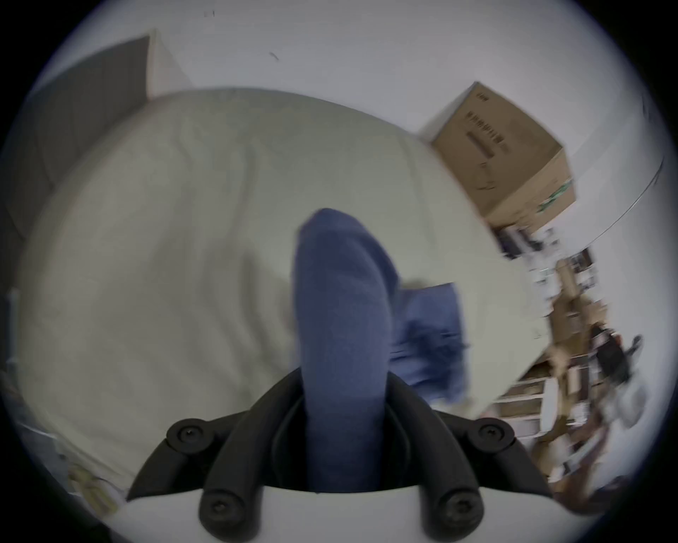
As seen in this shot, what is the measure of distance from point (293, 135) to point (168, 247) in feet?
1.342

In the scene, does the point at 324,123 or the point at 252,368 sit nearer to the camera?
the point at 252,368

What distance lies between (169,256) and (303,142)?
0.407 meters

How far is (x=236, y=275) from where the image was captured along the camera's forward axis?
23.6cm

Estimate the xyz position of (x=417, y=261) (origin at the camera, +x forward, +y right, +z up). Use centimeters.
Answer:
(37.8, 15.4, 2.2)

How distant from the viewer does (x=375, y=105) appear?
751mm

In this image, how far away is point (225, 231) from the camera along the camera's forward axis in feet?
0.842

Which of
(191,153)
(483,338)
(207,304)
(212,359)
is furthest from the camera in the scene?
(483,338)

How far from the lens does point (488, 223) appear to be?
0.708 m

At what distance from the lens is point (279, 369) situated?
0.208m

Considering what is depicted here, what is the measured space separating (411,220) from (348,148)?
274mm

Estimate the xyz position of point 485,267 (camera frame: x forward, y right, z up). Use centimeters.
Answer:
(51.1, 44.9, 1.5)

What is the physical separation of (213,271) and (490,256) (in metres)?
0.759

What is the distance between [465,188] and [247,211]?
2.983 feet

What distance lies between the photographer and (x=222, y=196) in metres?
0.280

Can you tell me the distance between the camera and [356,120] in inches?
25.99

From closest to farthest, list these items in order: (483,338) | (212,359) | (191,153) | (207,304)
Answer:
(212,359) → (207,304) → (191,153) → (483,338)

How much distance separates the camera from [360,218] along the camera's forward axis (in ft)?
1.208

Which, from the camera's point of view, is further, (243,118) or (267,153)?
(243,118)

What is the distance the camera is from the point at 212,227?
0.251 m

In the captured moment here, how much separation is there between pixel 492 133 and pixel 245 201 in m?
1.014

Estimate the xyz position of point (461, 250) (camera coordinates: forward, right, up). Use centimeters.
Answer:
(47.7, 33.1, 5.8)

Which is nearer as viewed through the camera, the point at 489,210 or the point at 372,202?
the point at 372,202
